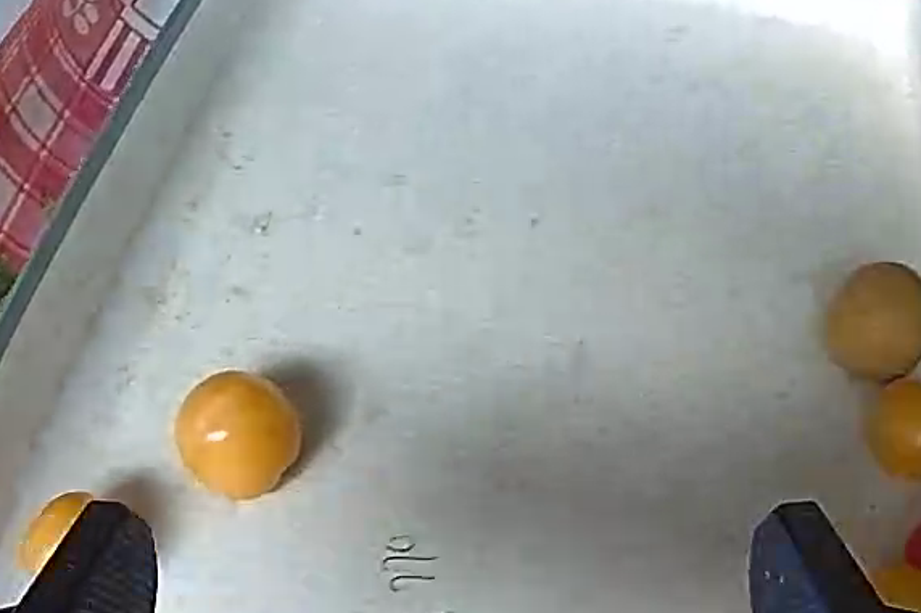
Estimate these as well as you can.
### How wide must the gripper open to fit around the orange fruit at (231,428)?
2.4 centimetres

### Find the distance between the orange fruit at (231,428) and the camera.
18.3 centimetres

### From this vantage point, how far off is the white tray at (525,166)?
25.3 centimetres

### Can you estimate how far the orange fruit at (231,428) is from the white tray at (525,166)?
10.8 centimetres

